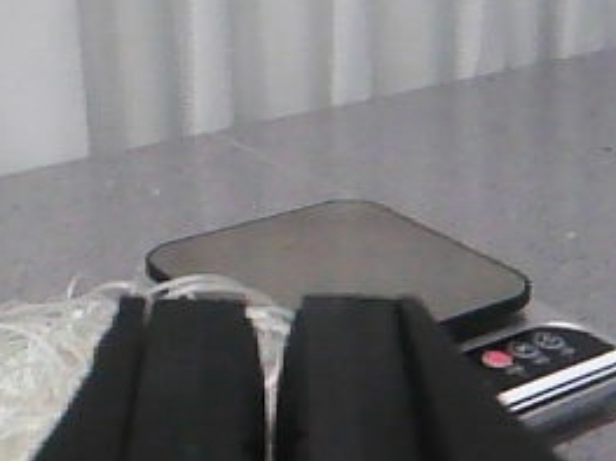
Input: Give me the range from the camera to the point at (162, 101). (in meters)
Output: Approx. 0.874 meters.
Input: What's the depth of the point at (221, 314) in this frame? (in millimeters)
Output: Approx. 113 millimeters.
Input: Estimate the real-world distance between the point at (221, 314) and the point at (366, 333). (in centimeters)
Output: Approx. 1.4 centimeters.
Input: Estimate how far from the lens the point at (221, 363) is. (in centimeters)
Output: Approx. 10.5 centimeters.
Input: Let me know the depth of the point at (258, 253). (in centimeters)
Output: Approx. 55.4 centimeters.
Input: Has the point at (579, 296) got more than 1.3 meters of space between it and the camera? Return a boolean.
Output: False
